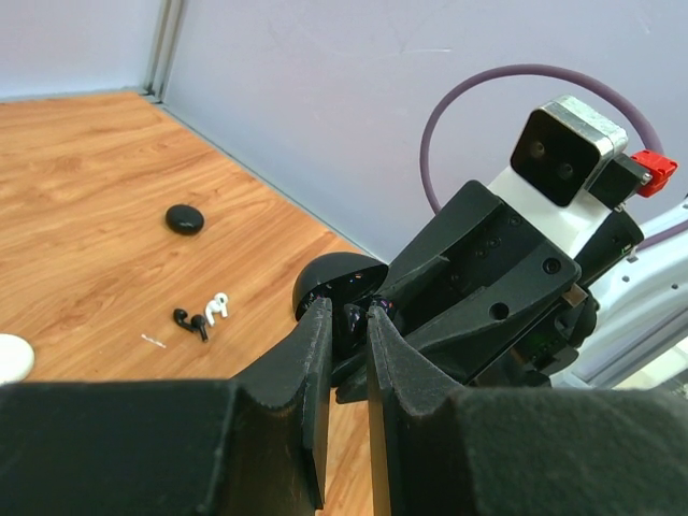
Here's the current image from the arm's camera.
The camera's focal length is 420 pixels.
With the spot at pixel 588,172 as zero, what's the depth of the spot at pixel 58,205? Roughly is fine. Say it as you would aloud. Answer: Twenty-nine centimetres.
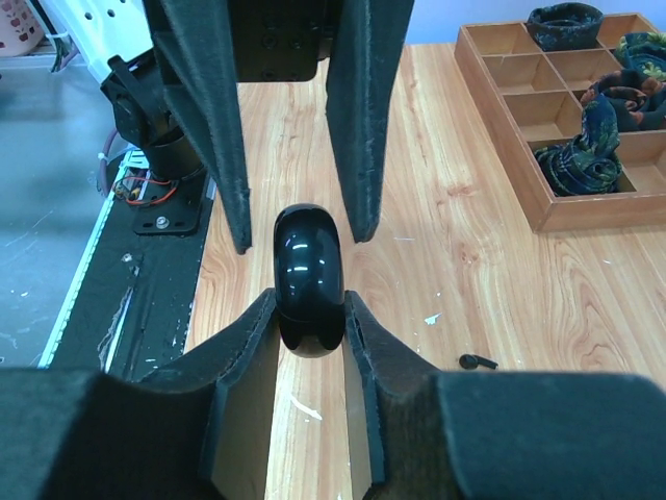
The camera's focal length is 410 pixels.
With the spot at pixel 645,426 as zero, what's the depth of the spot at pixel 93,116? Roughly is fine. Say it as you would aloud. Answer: Fifty-four centimetres.
